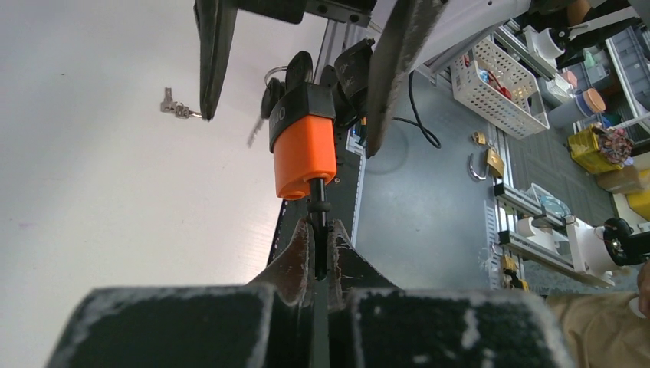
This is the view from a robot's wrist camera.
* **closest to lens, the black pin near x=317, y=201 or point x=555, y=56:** black pin near x=317, y=201
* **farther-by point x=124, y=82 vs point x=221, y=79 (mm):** 267
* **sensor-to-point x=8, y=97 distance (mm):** 357
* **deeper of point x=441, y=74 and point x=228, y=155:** point x=441, y=74
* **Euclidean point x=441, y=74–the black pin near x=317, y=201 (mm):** 833
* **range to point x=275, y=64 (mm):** 575
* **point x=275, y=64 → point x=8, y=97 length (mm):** 357
